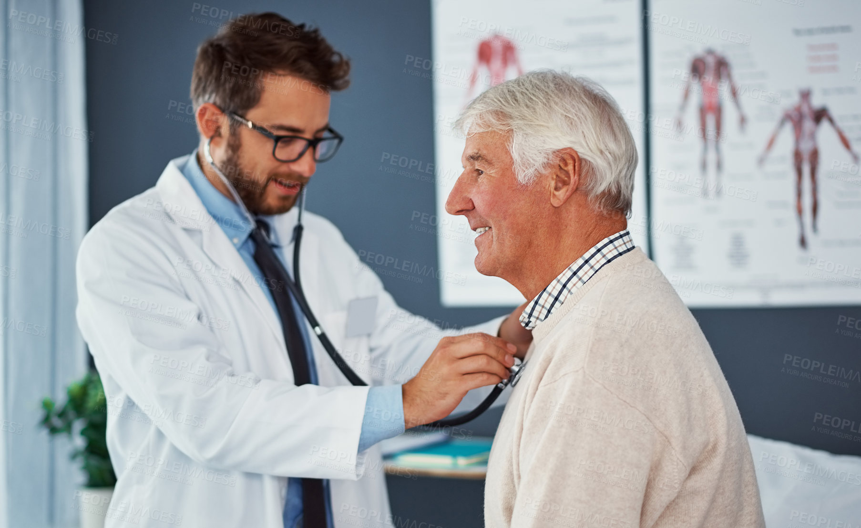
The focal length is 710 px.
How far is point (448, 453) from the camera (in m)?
2.35
